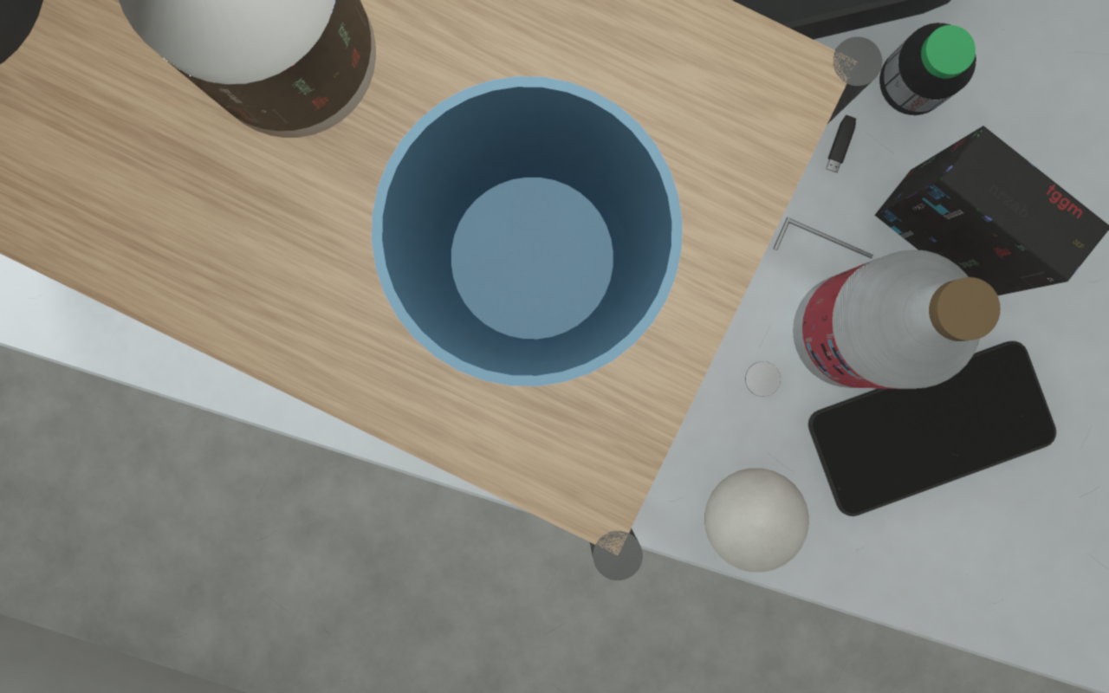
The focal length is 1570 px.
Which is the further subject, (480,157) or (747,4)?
(747,4)

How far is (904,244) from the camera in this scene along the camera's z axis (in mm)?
1044

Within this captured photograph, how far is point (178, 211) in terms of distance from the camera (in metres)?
0.548

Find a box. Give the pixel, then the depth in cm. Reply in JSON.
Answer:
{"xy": [993, 216], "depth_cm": 86.4}

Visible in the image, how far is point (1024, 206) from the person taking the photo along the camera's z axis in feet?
2.834

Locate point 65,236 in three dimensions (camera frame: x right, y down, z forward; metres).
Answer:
(-0.171, -0.039, 0.547)

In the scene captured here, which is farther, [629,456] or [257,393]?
[257,393]

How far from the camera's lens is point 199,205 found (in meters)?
0.548

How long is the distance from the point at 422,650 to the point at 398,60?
4.254ft

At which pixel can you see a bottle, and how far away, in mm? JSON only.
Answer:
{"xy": [894, 322], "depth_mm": 814}

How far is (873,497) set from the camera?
1031 millimetres

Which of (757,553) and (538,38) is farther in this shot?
(757,553)

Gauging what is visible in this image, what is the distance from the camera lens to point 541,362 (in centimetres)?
47.5

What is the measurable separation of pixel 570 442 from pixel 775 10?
1.901 feet

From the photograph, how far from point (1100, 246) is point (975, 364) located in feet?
0.384

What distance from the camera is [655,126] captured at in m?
0.548

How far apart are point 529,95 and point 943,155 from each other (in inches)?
20.99

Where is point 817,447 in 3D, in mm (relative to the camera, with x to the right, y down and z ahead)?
(174, 67, 1033)

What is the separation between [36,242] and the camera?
1.796 ft
